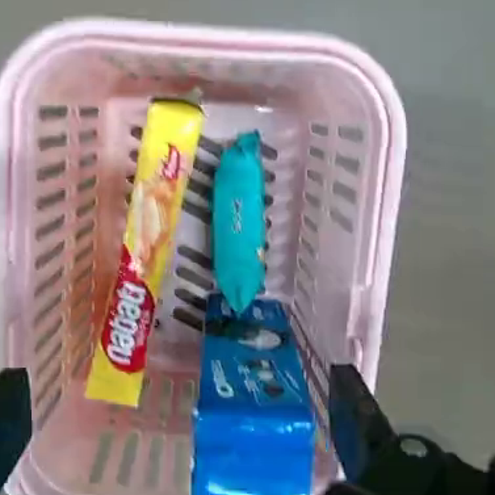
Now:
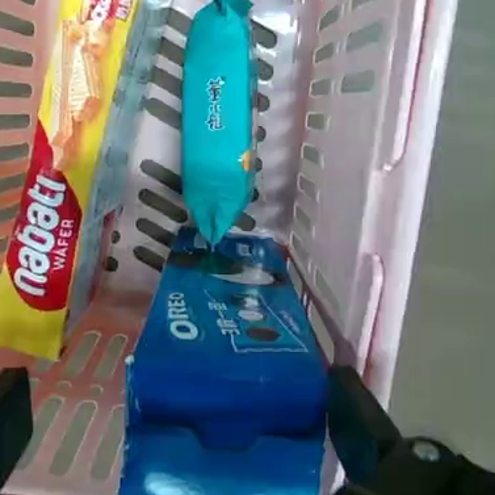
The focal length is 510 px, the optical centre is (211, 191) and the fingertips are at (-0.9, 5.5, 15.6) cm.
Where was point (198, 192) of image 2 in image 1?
[227, 275]
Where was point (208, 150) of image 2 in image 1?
[233, 246]
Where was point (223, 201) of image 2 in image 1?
[245, 282]
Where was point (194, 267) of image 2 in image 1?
[225, 334]
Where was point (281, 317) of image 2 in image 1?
[285, 376]
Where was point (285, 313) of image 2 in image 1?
[288, 372]
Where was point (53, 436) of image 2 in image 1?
[139, 460]
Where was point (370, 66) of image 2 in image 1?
[350, 217]
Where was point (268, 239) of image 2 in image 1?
[275, 301]
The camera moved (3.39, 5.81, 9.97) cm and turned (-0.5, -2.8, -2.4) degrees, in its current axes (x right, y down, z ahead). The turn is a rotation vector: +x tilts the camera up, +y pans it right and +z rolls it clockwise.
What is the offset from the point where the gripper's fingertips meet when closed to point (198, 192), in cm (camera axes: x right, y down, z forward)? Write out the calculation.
Same point in image 1: (227, 275)
Lens distortion: small
Without the rotation = (227, 275) rotated by (0.5, 2.8, 2.4) degrees = (249, 272)
Parallax in y = 272 - 192 = 80 px
Pixels from centre = 272 - 191 = 81 px
Depth = (focal length * move down - pixels from centre * move ahead) / parallax = (510 * 5.81 - 81 * 9.97) / 80 = (2963.1 - 807.57) / 80 = 2155.53 / 80 = 26.9 cm
Right of the camera = (x - centre x) * depth / focal length = (198 - 211) * 26.9 / 510 = -0.7 cm
Down from the camera = (y - centre y) * depth / focal length = (192 - 191) * 26.9 / 510 = 0.1 cm
From the fingertips = (right, down, depth) - fingertips = (-0.7, 0.1, 26.9) - (-0.9, 5.5, 15.6) = (0.2, -5.4, 11.3) cm
If I closed now, would that point be between the fingertips? no
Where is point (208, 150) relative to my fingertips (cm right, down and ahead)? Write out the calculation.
Same point in image 1: (233, 246)
Lens distortion: small
Without the rotation = (233, 246) rotated by (0.5, 2.8, 2.4) degrees = (256, 243)
Parallax in y = 243 - 150 = 93 px
Pixels from centre = 243 - 191 = 52 px
Depth = (focal length * move down - pixels from centre * move ahead) / parallax = (510 * 5.81 - 52 * 9.97) / 93 = (2963.1 - 518.44) / 93 = 2444.66 / 93 = 26.3 cm
Right of the camera = (x - centre x) * depth / focal length = (208 - 211) * 26.3 / 510 = -0.2 cm
Down from the camera = (y - centre y) * depth / focal length = (150 - 191) * 26.3 / 510 = -2.1 cm
From the fingertips = (right, down, depth) - fingertips = (-0.2, -2.1, 26.3) - (-0.9, 5.5, 15.6) = (0.7, -7.6, 10.7) cm
If I closed now, would that point be between the fingertips? no
